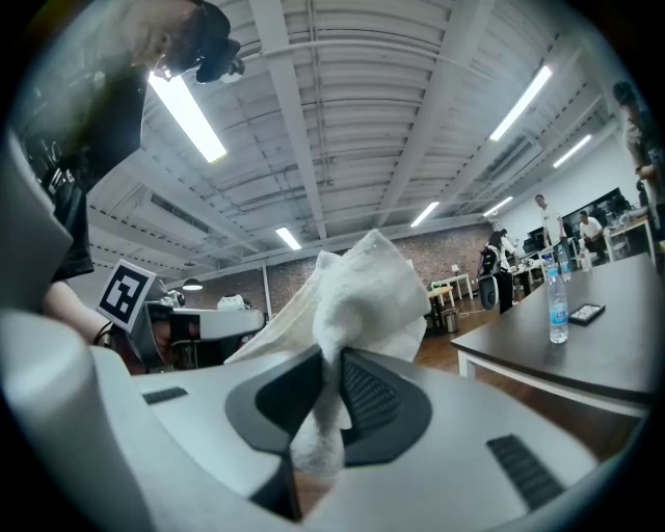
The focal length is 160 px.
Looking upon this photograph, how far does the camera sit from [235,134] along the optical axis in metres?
1.254

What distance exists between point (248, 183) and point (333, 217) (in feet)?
6.739

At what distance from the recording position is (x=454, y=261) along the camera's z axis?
4097 mm

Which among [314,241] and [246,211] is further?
[314,241]

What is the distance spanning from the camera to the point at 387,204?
10.244 feet

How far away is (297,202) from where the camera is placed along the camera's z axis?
109.25 inches

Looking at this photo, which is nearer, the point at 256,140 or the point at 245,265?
the point at 256,140

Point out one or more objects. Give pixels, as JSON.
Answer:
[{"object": "cloth", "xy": [348, 312]}]

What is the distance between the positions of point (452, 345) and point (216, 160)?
8.929ft

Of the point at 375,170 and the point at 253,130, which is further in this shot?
the point at 375,170

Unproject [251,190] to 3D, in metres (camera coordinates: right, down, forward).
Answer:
(-1.289, -1.142, 2.163)

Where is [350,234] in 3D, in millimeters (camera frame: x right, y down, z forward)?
(402, -743, 3900)

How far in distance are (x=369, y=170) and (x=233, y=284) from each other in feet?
14.968

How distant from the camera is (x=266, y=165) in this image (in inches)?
71.23

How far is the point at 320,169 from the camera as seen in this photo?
2.136m

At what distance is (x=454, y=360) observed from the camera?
1.338 m

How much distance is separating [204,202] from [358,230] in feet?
12.154

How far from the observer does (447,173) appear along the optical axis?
257.9 centimetres
